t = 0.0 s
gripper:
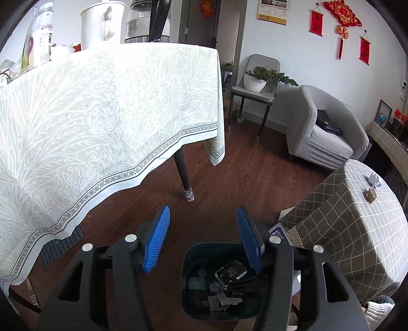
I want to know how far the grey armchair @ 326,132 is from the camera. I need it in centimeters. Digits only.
96.2
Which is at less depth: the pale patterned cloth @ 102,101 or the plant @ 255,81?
pale patterned cloth
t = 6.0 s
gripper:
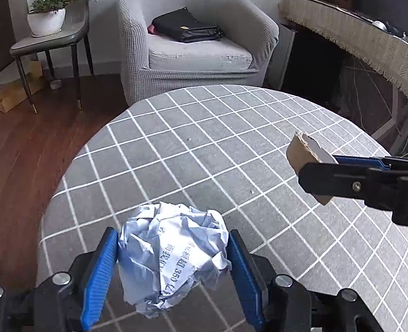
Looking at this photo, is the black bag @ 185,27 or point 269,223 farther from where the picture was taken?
black bag @ 185,27
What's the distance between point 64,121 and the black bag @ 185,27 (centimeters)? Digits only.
79.8
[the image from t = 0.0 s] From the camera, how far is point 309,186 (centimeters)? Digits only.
100.1
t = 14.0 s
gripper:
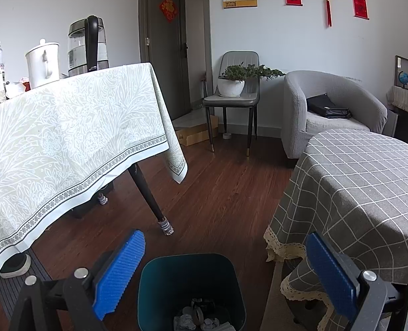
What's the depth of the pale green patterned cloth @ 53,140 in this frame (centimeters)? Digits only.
34.7
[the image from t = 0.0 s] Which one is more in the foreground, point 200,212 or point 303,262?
point 303,262
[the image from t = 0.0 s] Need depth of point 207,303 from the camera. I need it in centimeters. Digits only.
42.9
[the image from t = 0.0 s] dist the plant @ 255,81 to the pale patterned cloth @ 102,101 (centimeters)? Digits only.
137.9
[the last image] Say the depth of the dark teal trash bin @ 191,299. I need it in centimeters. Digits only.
55.2
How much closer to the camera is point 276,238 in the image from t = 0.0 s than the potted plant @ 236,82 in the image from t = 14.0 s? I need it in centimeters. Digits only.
139.0
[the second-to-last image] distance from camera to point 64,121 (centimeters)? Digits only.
108.4
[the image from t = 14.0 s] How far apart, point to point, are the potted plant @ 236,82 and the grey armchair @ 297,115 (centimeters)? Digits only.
59.5
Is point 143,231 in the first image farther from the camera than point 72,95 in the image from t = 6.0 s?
no
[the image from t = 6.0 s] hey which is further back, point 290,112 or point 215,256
point 290,112
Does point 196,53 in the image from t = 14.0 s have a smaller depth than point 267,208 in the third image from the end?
no
